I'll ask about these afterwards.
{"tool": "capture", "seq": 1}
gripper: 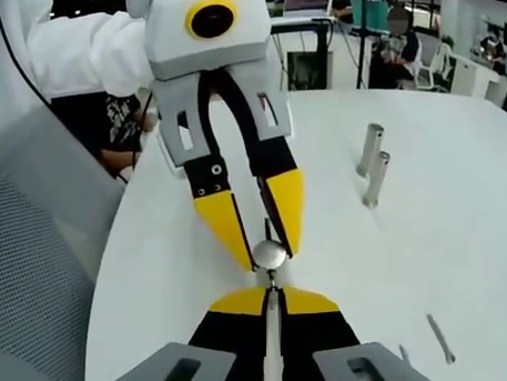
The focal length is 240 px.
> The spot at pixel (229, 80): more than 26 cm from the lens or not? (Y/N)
N
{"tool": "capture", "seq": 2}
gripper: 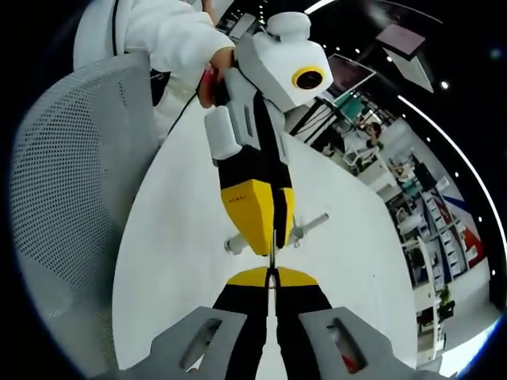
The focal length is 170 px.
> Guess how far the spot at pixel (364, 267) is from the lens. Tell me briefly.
About 38.3 cm.
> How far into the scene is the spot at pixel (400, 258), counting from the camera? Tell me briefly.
Close to 62.4 cm.
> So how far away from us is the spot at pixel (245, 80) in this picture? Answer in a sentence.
Its depth is about 10.7 cm.
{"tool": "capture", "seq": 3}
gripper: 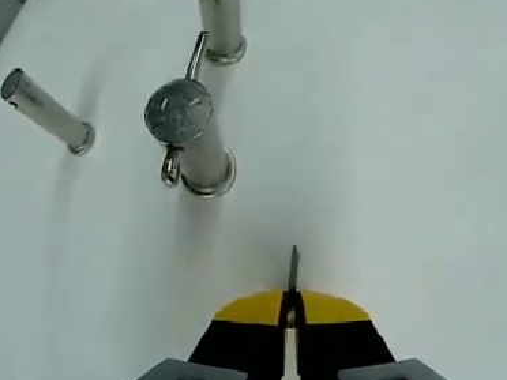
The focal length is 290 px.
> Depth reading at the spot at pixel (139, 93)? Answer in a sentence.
It's 14.6 cm away.
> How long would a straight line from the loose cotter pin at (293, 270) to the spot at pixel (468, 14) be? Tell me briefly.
Somewhere around 25.8 cm.
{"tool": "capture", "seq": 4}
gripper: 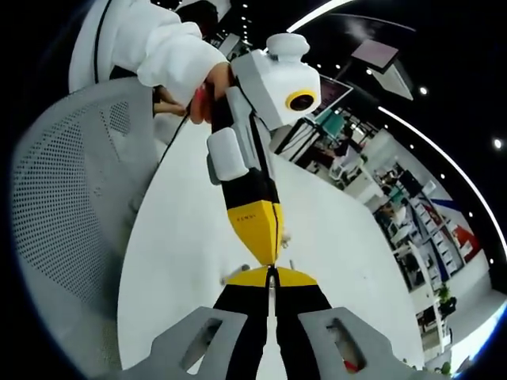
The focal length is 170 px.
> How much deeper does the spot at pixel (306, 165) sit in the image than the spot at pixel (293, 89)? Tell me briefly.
Something like 231.7 cm.
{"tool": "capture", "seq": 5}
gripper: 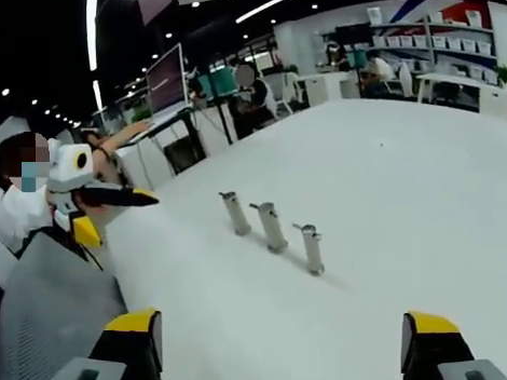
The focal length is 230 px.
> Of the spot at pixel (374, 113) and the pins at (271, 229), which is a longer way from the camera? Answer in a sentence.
The spot at pixel (374, 113) is more distant.
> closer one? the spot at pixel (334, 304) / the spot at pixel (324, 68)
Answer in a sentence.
The spot at pixel (334, 304) is the nearer one.
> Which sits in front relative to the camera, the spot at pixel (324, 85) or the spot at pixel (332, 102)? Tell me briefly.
The spot at pixel (332, 102).
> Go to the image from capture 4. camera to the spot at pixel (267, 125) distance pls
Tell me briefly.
16.4 cm or so.
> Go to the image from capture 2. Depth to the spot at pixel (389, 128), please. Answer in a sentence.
I'd estimate 397.0 cm.
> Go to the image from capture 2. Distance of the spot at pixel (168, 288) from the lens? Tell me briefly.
Approximately 14.7 cm.
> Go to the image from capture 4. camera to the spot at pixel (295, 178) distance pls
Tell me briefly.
Looks like 58.6 cm.
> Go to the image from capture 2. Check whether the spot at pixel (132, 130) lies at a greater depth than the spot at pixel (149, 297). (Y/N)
Y
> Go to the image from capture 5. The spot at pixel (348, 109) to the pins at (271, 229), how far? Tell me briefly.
About 78.7 cm apart.
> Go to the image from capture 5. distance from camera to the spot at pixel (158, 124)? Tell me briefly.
Roughly 68.3 cm from the viewpoint.
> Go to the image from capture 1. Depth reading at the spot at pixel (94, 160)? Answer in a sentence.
The camera is 26.5 cm from the spot at pixel (94, 160).
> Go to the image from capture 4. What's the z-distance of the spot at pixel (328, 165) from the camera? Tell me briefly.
Roughly 235.0 cm from the viewpoint.
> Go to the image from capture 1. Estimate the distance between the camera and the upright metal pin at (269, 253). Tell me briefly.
Roughly 12.9 cm.
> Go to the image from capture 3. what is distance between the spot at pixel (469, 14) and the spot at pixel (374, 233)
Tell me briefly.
22.3 cm
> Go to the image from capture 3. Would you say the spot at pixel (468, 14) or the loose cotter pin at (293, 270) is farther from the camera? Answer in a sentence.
The spot at pixel (468, 14) lies farther out.
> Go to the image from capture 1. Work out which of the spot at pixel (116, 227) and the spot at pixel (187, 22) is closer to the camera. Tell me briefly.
Closer: the spot at pixel (187, 22)
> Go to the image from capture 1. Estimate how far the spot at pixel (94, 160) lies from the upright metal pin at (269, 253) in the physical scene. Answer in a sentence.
My estimate is 27.1 cm.
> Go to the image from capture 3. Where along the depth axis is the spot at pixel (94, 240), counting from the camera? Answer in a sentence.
Its depth is about 13.0 cm.
